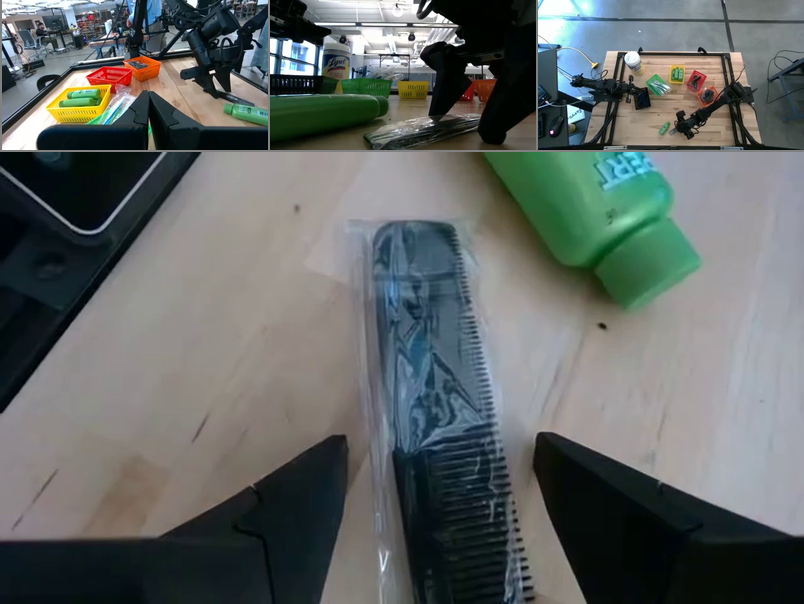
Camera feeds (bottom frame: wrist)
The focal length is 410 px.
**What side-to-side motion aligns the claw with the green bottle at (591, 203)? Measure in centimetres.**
right by 3.4 cm

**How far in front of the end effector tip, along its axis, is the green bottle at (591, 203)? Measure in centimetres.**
1.4 cm

